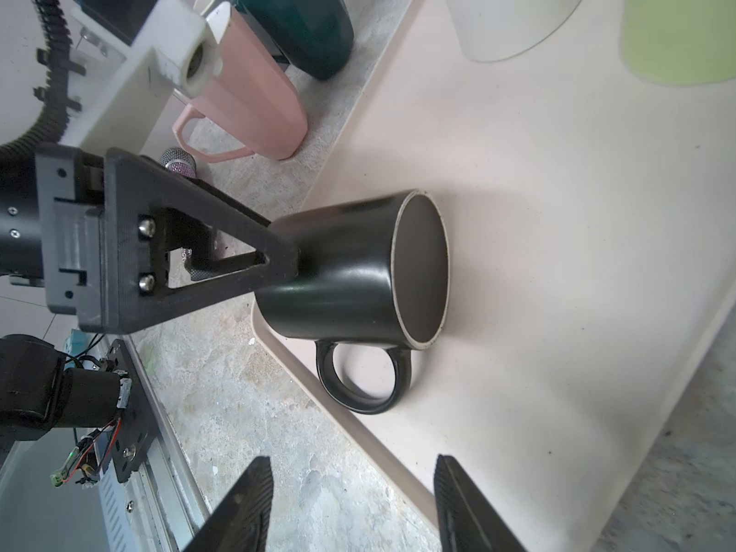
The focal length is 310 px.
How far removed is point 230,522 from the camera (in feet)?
0.20

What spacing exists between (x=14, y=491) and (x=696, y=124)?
951mm

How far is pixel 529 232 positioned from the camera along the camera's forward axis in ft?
0.62

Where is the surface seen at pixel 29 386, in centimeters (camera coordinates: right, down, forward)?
(-33.6, 10.1, 27.9)

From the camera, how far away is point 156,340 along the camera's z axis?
0.39m

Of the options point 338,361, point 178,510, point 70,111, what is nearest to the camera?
point 70,111

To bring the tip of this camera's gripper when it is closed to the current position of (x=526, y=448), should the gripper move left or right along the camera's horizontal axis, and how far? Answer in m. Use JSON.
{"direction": "right", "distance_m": 0.084}

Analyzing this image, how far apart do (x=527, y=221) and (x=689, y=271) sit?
0.07 m

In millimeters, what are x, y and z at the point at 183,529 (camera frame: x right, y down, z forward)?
(-167, 215, 256)

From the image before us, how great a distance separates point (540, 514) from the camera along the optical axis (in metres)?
0.14

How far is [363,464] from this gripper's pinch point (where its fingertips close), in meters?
0.12

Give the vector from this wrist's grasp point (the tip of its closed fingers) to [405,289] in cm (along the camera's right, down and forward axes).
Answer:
(2.4, -5.0, 5.7)

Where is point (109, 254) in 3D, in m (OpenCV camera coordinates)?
(-0.098, -0.008, 0.112)

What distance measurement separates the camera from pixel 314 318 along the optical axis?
16.2cm

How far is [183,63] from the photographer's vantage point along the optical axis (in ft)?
0.49

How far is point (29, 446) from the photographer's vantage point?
51.1 centimetres

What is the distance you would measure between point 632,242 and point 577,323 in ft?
0.15

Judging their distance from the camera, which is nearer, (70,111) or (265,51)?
(70,111)

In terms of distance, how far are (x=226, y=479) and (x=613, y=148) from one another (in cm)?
34.9

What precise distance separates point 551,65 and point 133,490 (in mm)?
514

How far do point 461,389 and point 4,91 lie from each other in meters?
0.70

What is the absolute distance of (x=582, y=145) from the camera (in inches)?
7.47

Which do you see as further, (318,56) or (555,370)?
(318,56)

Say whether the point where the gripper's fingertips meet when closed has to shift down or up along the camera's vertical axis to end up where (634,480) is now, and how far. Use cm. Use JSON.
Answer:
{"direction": "down", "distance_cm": 2.4}

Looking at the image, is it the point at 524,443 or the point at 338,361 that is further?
the point at 338,361

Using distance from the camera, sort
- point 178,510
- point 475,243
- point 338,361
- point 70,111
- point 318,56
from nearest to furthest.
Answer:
point 70,111 → point 475,243 → point 338,361 → point 178,510 → point 318,56

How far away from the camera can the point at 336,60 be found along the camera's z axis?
1.130 ft
